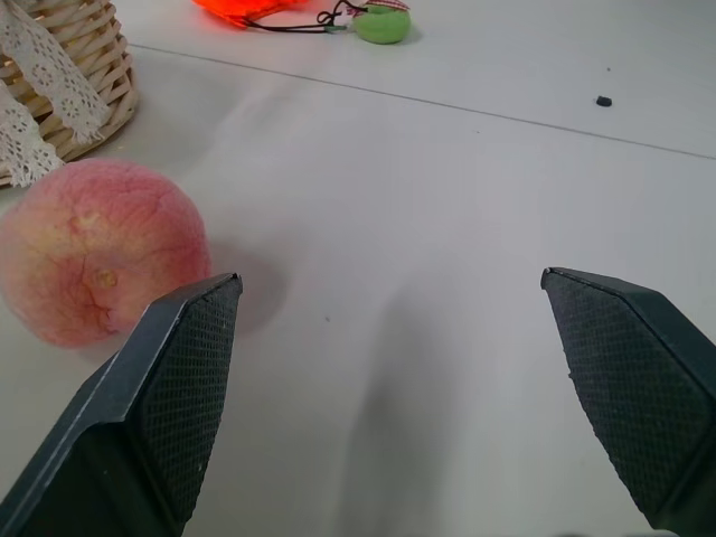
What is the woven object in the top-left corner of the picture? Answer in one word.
Basket
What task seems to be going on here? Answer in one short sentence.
The gripper seems to be moving over a table, perhaps to pick up a round pink fruit near a basket.
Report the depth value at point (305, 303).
~0.178 meters.
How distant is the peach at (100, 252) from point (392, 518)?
~0.115 meters.
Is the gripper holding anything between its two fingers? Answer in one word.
No
